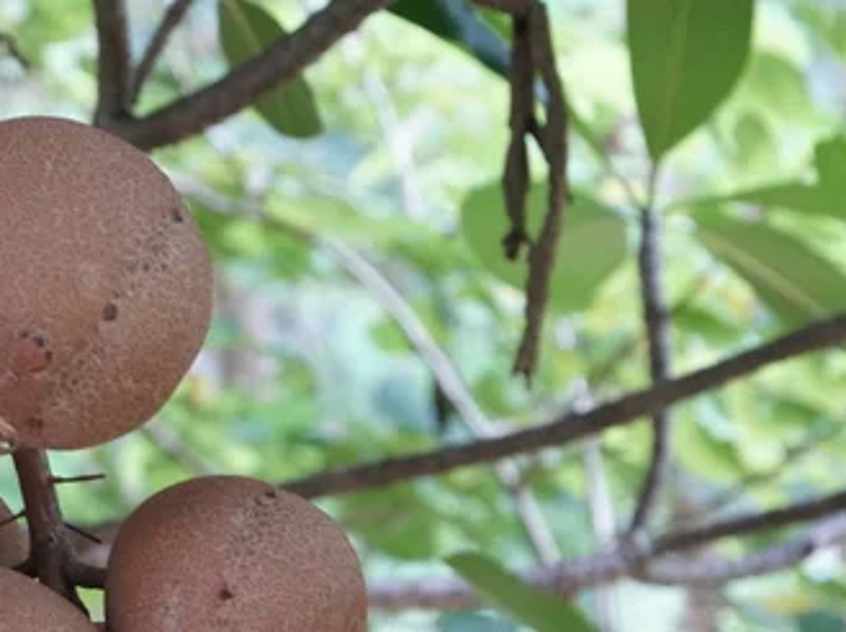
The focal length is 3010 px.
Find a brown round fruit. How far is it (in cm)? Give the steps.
Position in the image: (63, 281)
Opposite edges: (27, 119), (99, 443)
Size in pixels = √((99 − 27)² + (443 − 119)²) = 332 px
Physical size ≈ 16.1 cm
Distance from the camera = focal length × physical size / size in pixels = 3010 × 16.1 / 332 = 146.0 cm
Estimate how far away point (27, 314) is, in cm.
145.1
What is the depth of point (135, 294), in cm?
146.3
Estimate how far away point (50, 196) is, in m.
1.47
